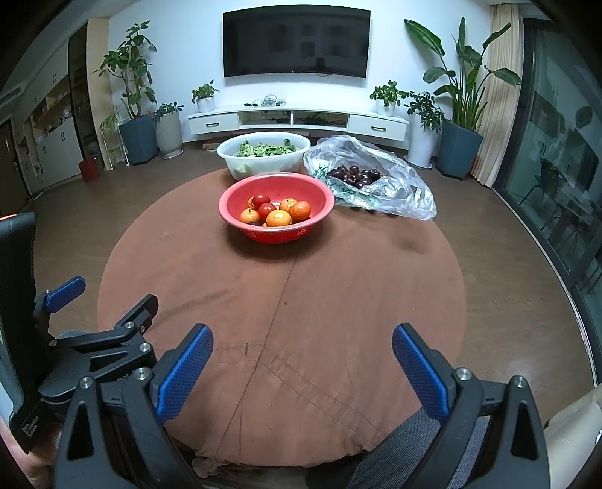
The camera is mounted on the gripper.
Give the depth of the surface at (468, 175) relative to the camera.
Estimated at 198.5 cm.
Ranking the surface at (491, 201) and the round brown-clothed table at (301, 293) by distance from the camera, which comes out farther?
The surface at (491, 201) sits farther back.
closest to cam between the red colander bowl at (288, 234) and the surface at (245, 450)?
The surface at (245, 450) is closest.
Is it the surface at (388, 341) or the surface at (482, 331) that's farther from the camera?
Looks like the surface at (482, 331).
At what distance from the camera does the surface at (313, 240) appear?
About 38.8 cm.
